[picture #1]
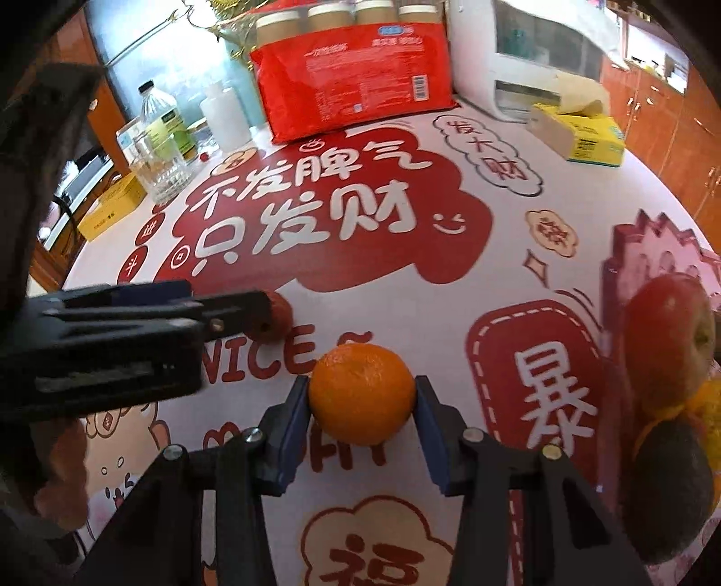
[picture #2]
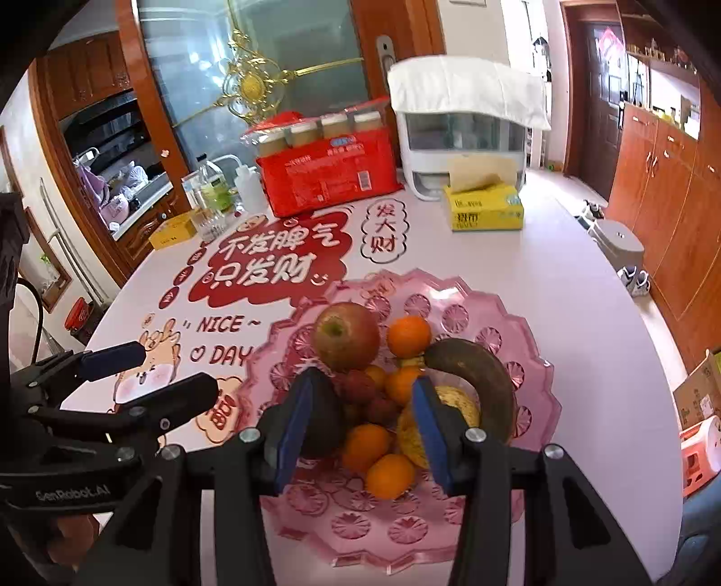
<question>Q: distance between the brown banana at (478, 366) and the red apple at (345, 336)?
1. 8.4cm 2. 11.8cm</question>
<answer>2</answer>
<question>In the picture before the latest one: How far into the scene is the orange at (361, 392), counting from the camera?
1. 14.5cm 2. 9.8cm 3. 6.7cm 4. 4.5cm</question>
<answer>2</answer>
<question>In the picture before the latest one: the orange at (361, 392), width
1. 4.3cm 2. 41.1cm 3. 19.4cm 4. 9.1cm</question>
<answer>1</answer>
